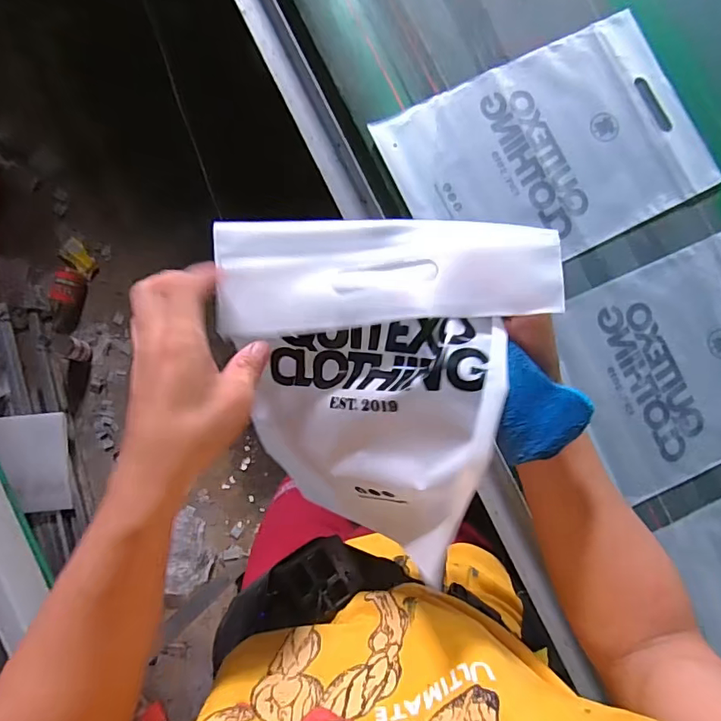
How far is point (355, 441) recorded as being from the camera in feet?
1.235

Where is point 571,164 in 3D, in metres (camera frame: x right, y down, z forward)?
(0.258, -0.236, 0.608)

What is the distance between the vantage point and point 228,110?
1.479 m

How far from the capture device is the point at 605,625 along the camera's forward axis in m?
0.344

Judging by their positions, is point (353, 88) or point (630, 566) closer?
point (630, 566)

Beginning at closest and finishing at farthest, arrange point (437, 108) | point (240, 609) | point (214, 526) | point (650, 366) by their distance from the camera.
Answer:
point (240, 609) < point (650, 366) < point (437, 108) < point (214, 526)

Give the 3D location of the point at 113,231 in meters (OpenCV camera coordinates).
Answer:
(-0.750, -0.384, 1.623)

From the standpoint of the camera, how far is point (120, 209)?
1.639m

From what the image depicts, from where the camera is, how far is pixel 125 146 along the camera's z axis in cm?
165.0

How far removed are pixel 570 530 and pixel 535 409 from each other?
4.77 inches

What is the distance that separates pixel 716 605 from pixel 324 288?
0.565 meters

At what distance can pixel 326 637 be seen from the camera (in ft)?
1.253

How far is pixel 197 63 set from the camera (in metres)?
1.438

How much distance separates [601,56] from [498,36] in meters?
0.129

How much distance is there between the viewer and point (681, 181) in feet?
1.937

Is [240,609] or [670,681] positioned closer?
[670,681]

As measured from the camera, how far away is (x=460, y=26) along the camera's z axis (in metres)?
0.634

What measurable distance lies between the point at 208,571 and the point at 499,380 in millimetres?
1258

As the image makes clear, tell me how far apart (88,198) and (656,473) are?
1.641 metres

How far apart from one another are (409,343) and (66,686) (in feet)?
0.995

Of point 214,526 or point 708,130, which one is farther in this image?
point 214,526

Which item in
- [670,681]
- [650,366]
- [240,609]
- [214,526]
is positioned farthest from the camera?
[214,526]

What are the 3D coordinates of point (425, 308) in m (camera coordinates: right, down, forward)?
(0.047, -0.035, 0.351)
